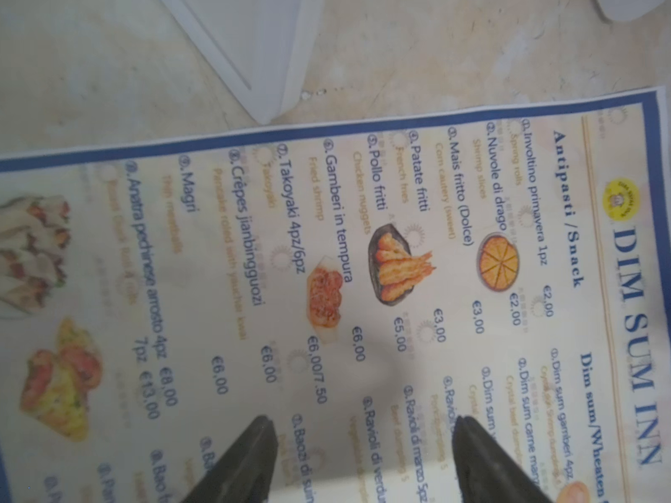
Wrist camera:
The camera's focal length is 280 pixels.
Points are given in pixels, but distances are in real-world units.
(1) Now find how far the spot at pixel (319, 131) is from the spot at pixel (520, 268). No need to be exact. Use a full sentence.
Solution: A straight line from the spot at pixel (520, 268) to the spot at pixel (319, 131) would be 0.10m long.
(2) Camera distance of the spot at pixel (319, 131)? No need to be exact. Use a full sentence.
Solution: Looking through the camera, the spot at pixel (319, 131) is about 0.11m away.
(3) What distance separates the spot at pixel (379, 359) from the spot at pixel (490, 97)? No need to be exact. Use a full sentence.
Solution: The spot at pixel (379, 359) and the spot at pixel (490, 97) are 0.11m apart.
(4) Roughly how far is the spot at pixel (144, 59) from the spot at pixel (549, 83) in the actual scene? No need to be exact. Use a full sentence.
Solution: Taking depth into account, the spot at pixel (144, 59) and the spot at pixel (549, 83) are 0.15m apart.
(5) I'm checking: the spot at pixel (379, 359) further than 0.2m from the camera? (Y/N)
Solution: N
